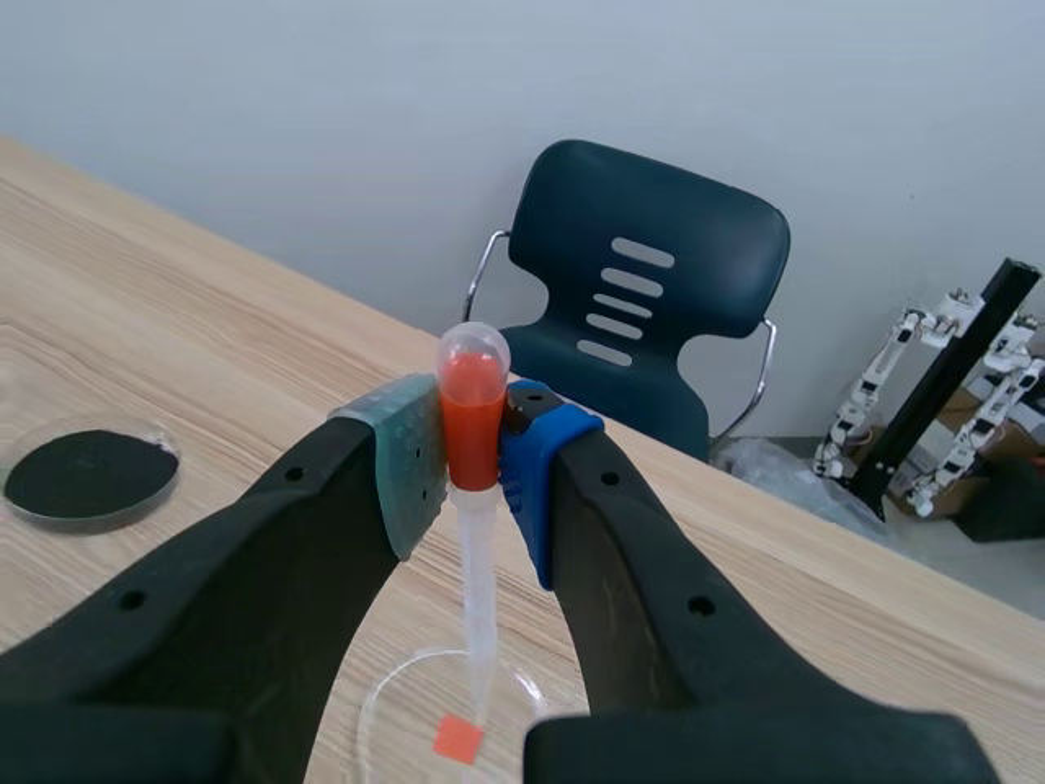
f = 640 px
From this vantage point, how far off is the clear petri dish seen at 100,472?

14.4 inches

